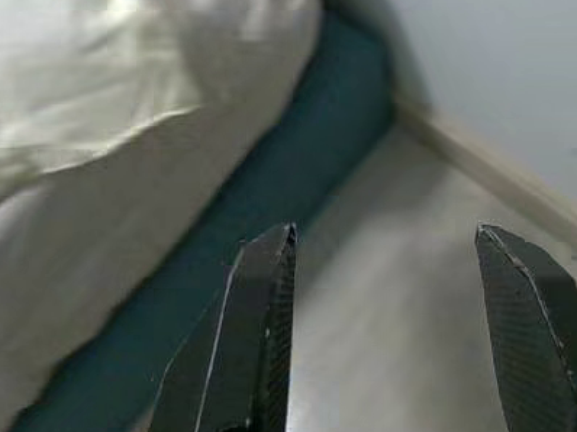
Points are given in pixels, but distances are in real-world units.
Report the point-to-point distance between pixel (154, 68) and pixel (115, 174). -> about 9.0 cm
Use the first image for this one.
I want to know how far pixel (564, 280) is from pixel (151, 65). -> about 32.6 cm
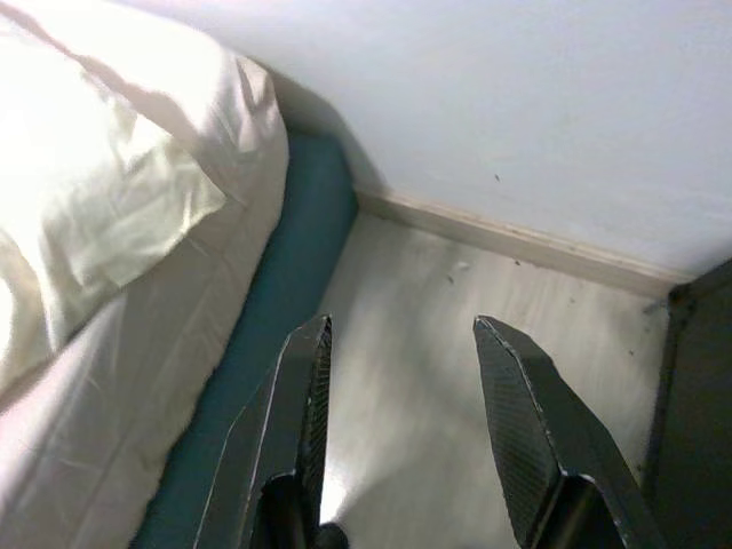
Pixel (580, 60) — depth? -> about 36.6 cm
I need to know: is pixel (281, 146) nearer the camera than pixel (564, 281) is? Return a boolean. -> true
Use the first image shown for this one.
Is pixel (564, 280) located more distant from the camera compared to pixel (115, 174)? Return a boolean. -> false
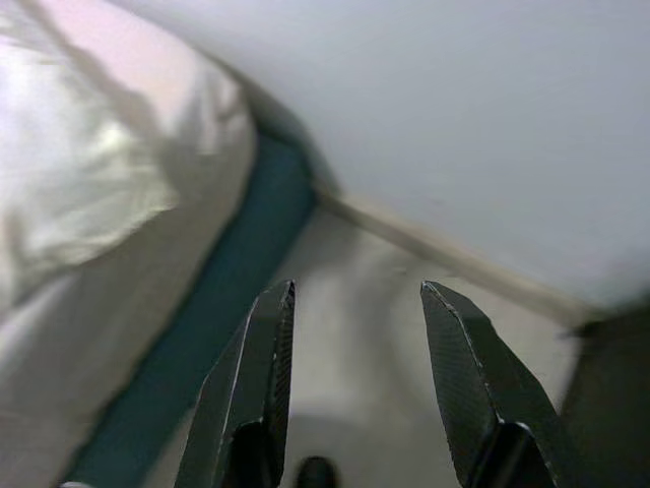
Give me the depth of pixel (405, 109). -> about 42.3 cm
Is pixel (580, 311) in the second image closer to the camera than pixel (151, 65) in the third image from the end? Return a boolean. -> false
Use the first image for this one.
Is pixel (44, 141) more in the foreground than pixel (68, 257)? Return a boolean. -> true
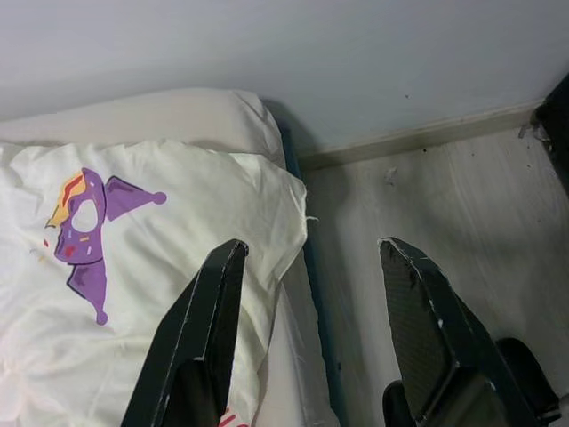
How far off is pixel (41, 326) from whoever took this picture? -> about 29.5 cm
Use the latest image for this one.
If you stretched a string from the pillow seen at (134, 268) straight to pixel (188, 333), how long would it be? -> about 24.9 cm
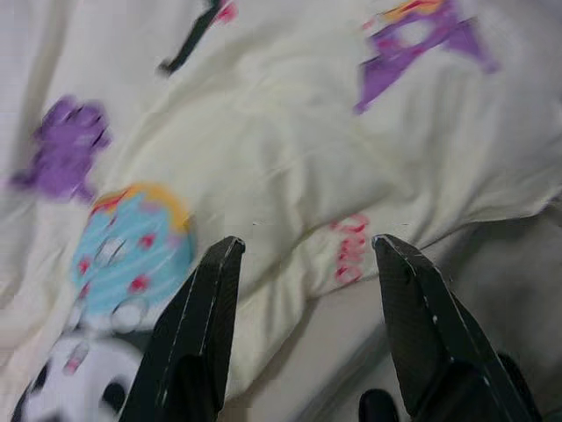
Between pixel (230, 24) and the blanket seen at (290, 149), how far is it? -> about 16.2 cm
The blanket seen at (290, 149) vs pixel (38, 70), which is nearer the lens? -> the blanket seen at (290, 149)
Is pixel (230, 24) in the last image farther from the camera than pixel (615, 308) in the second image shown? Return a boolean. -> false
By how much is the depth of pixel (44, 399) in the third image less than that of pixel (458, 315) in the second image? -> 31.9 cm
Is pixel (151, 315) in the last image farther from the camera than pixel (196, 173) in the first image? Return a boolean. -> false
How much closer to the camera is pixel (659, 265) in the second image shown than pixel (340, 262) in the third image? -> 17.6 cm
